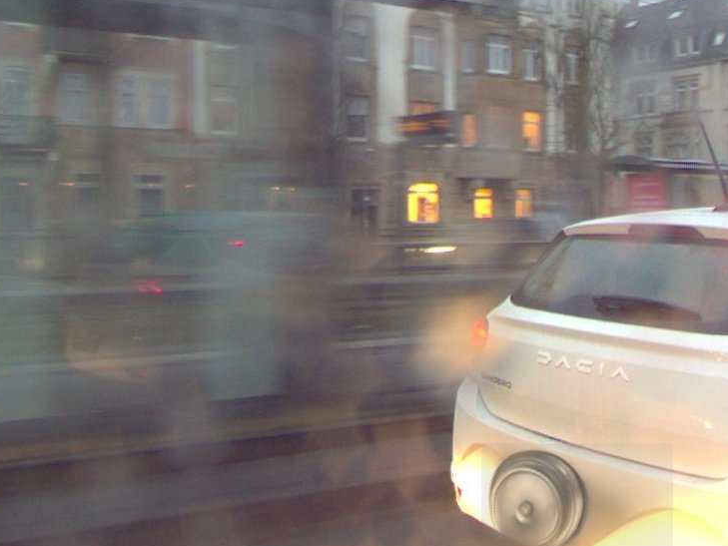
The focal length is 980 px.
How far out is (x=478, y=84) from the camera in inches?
1865

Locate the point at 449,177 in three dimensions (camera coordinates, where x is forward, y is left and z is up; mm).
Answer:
(48160, -4096, 4527)

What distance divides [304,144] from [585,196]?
2772 mm

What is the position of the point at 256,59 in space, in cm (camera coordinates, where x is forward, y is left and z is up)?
(614, 69, 130)

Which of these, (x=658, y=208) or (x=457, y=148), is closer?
(x=658, y=208)

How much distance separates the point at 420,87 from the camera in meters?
46.7

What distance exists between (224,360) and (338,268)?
2.75 ft

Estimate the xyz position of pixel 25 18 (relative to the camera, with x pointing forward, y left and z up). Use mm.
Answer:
(4584, 1641, 1184)

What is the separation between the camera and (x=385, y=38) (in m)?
45.4

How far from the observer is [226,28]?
5296mm

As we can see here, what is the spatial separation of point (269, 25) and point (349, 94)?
69cm

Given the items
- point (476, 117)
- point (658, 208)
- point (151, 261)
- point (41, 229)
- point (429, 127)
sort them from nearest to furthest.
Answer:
point (41, 229) < point (151, 261) < point (429, 127) < point (658, 208) < point (476, 117)

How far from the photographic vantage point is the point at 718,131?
6691 cm

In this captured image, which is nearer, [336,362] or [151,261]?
[151,261]

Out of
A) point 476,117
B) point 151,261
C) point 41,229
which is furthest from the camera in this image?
point 476,117

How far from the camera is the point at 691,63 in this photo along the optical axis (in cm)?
6799

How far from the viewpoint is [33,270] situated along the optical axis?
470 centimetres

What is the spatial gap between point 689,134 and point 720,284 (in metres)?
69.0

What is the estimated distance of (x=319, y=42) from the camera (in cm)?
575

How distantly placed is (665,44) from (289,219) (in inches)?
2732

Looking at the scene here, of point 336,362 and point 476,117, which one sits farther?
point 476,117

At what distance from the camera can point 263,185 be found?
5903mm

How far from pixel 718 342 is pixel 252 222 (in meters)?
3.87
